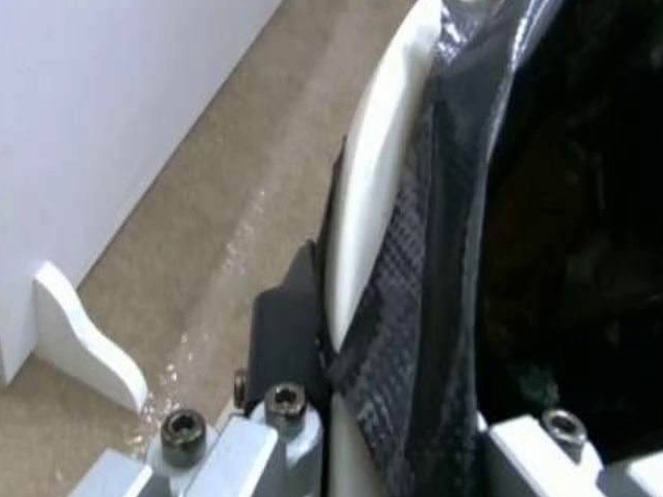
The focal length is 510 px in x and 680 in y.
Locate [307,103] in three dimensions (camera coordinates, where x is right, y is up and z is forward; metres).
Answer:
(-0.052, 0.227, 1.081)

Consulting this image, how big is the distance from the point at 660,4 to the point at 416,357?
135 millimetres

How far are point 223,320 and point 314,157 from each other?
1.203ft

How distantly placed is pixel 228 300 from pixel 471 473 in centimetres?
66.1

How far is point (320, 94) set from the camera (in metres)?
1.120

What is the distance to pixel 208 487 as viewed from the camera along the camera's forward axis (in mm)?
76

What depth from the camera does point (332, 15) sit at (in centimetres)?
136.4

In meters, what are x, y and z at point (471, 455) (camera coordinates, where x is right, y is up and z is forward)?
(0.024, -0.027, 0.090)

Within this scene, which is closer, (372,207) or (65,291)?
(372,207)

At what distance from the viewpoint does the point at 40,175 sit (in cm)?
46.6

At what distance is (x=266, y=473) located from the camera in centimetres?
8.3

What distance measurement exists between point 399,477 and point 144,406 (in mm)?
544

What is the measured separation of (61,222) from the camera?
52.8 cm

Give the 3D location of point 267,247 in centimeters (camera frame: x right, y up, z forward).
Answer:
(-10.2, 0.1, 81.0)

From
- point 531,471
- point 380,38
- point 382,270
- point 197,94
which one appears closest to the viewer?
point 531,471

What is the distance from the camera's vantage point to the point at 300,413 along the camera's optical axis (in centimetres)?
9.8

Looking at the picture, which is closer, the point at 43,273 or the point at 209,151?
the point at 43,273

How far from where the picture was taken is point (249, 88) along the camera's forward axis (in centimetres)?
103.3

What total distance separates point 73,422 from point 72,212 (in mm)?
174

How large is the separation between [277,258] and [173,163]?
0.210 meters

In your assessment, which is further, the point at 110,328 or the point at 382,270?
the point at 110,328

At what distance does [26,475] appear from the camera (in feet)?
1.602

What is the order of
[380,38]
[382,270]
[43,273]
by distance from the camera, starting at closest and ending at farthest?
1. [382,270]
2. [43,273]
3. [380,38]
